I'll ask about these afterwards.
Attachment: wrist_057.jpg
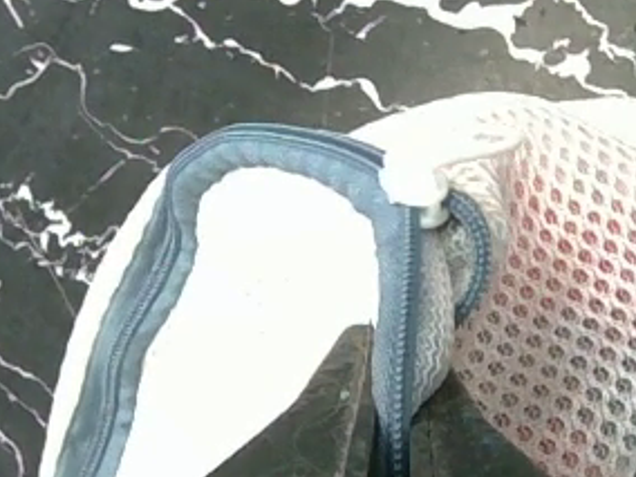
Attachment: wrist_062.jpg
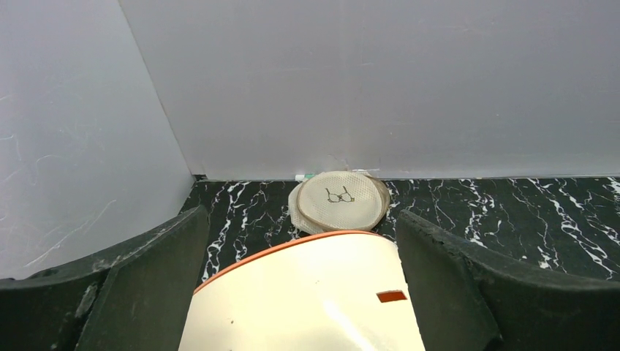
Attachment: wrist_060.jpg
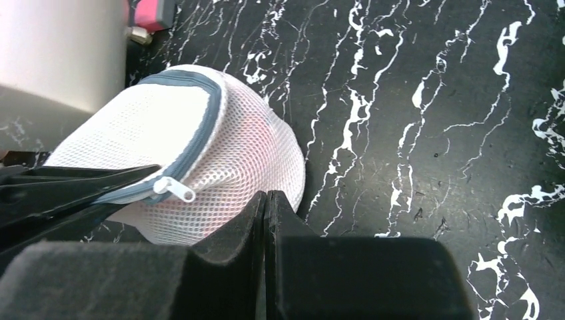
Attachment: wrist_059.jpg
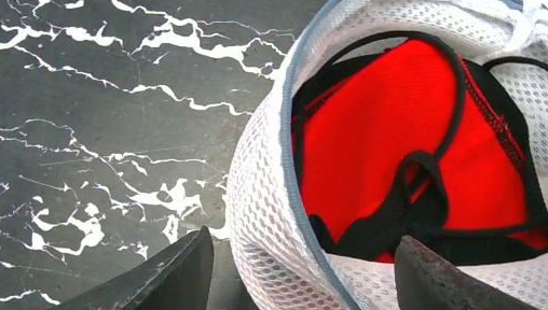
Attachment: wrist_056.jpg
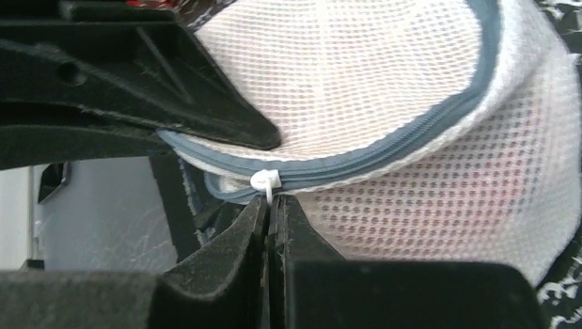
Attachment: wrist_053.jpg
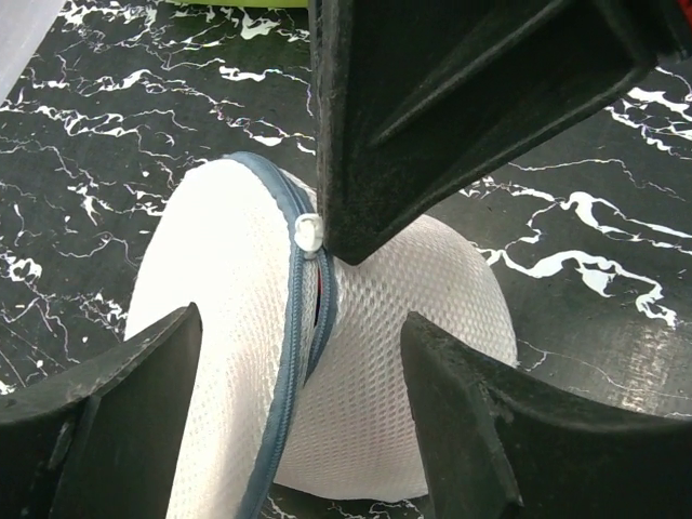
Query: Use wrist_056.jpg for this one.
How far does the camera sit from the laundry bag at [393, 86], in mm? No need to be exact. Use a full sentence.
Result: The range from the camera to the laundry bag at [393, 86] is 165 millimetres.
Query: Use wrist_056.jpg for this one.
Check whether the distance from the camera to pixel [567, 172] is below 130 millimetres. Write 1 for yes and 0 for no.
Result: 0
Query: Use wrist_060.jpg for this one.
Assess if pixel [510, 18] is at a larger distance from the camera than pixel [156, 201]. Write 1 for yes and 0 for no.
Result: 1
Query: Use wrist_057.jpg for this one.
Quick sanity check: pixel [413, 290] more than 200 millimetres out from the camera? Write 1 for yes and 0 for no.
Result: 0
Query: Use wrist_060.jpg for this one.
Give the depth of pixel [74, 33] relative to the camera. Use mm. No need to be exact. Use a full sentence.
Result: The camera sees pixel [74, 33] at a depth of 266 millimetres.
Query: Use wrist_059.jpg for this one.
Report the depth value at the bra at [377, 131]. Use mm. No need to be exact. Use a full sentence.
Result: From where the picture was taken, the bra at [377, 131] is about 213 millimetres away.
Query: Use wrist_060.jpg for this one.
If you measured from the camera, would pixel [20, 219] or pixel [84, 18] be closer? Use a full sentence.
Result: Weighing pixel [20, 219] against pixel [84, 18] for camera distance, the nearer is pixel [20, 219].
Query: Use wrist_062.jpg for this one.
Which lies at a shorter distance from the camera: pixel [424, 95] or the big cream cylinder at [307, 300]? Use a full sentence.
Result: Between pixel [424, 95] and the big cream cylinder at [307, 300], the lens is nearest to the big cream cylinder at [307, 300].
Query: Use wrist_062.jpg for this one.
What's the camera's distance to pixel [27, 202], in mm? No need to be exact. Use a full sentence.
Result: The distance between the camera and pixel [27, 202] comes out to 389 millimetres.
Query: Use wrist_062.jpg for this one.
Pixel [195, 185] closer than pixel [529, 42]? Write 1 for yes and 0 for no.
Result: 0
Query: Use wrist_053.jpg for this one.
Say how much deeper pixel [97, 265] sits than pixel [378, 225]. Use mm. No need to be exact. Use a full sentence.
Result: With pixel [378, 225] set to zero depth, pixel [97, 265] sits at 268 millimetres.
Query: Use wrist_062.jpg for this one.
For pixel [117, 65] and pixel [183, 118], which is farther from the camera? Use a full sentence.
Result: Of pixel [117, 65] and pixel [183, 118], the one farther from the camera is pixel [183, 118].
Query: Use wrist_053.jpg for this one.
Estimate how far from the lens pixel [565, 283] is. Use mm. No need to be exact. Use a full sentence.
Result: Pixel [565, 283] sits 295 millimetres from the camera.
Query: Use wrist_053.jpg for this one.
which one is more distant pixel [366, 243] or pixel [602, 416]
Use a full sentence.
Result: Between pixel [366, 243] and pixel [602, 416], the more distant from the lens is pixel [366, 243].
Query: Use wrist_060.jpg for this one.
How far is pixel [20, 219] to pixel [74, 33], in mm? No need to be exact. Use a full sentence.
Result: The direct distance between pixel [20, 219] and pixel [74, 33] works out to 211 millimetres.
